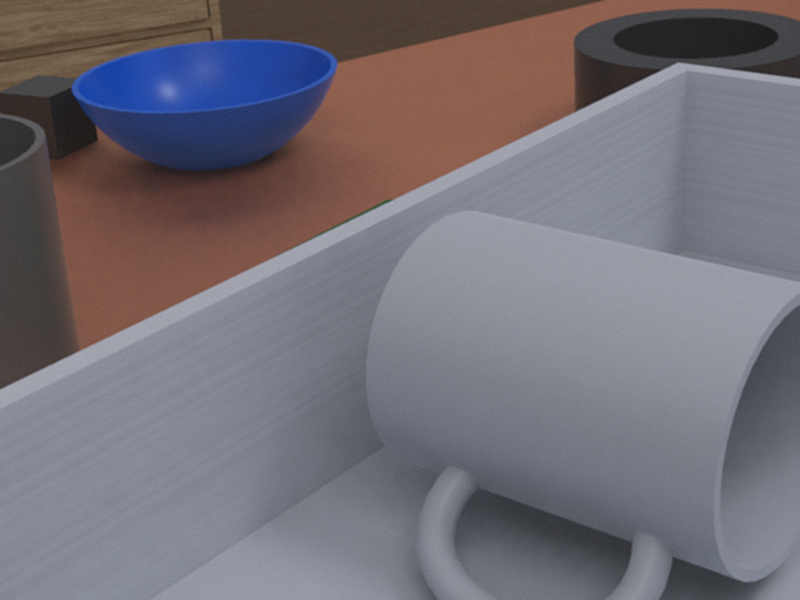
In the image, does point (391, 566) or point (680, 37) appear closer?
point (391, 566)

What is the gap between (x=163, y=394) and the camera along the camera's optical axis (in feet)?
1.27

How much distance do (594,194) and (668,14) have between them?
25.4 centimetres

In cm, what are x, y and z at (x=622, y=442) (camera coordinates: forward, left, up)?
(35.2, -5.1, -3.3)

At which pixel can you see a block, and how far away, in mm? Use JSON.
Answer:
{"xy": [51, 113], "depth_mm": 746}

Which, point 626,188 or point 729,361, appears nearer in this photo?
point 729,361

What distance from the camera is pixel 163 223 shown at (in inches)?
26.16

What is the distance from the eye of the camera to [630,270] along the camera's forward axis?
37.1 centimetres

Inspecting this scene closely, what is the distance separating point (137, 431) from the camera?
0.38 meters

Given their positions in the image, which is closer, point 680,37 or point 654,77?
point 654,77

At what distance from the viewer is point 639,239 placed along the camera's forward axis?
1.847 ft

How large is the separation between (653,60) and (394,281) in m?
0.32

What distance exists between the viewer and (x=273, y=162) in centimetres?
73.2

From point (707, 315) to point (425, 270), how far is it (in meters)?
0.08

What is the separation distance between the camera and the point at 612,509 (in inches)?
14.29

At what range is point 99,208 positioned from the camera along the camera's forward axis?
68.7 centimetres

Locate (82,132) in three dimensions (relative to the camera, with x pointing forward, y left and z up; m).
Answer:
(0.769, 0.161, 0.085)

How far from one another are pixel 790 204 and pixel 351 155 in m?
0.25
